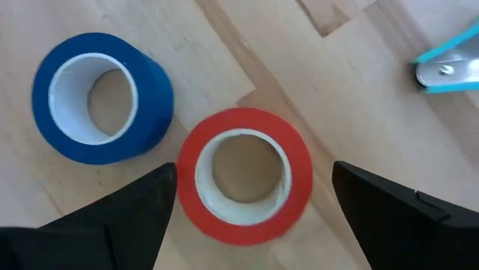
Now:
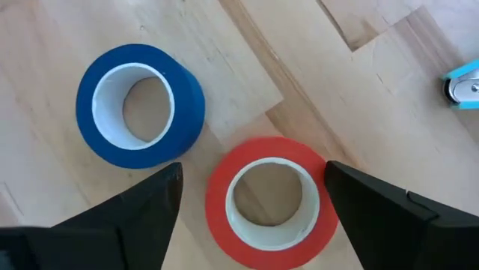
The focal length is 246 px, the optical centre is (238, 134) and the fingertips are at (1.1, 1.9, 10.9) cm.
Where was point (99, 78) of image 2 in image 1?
[55, 70]
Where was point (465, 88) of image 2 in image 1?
[432, 72]
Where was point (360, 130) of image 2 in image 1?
[333, 118]
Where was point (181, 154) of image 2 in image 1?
[151, 147]
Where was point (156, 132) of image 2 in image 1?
[119, 125]
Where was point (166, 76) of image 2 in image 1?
[127, 66]
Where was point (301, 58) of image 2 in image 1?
[272, 45]
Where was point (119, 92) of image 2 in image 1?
[80, 85]
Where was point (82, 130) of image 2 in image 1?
[40, 127]
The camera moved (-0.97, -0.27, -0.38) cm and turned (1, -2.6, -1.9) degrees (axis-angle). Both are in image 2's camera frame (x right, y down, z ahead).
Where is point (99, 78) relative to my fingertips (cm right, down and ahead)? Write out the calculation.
Same point in image 1: (55, 70)
Lens distortion: small, but there's too little parallax to triangulate reliably
Estimated depth: about 11.8 cm
Right of the camera = (x - centre x) * depth / focal length = (99 - 238) * 11.8 / 246 = -6.7 cm
Down from the camera = (y - centre y) * depth / focal length = (78 - 134) * 11.8 / 246 = -2.7 cm
From the fingertips = (right, down, depth) - fingertips = (-6.7, -2.7, 11.8) - (1.1, 1.9, 10.9) = (-7.8, -4.6, 0.9) cm
Between the fingers? no
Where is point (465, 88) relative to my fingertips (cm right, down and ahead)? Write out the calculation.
Same point in image 1: (432, 72)
Lens distortion: small
Corrected for the turn = (432, 72) rotated by (-1, 2.6, 1.9) degrees = (452, 81)
Disparity in x = 452 - 465 = -13 px
Pixels from centre = 452 - 238 = 214 px
Depth = (focal length * move right - pixels from centre * move ahead) / disparity = (246 * (-0.97) - 214 * (-0.38)) / (-13) = (-238.62 - (-81.32)) / (-13) = -157.3 / (-13) = 12.1 cm
Right of the camera: about 11.4 cm
Down from the camera: about -2.3 cm
From the fingertips = (right, down, depth) - fingertips = (11.4, -2.3, 12.1) - (1.1, 1.9, 10.9) = (10.3, -4.2, 1.2) cm
Between the fingers? no
